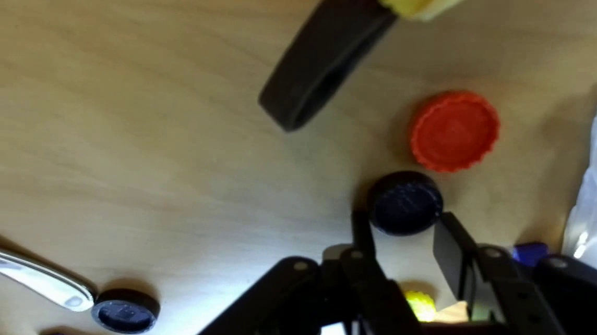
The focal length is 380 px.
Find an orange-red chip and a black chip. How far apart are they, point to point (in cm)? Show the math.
Orange-red chip: at (454, 131), depth ≈ 13.9 cm
Black chip: at (405, 205), depth ≈ 15.7 cm
Gap in the image plane ≈ 3.1 cm
Depth gap = 15.7 − 13.9 = 1.8 cm
Total distance = √(gap in the image plane² + depth gap²) = √(3.1² + 1.8²) = 3.6 cm
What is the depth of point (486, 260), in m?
0.123
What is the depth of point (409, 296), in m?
0.204
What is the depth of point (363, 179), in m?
0.156
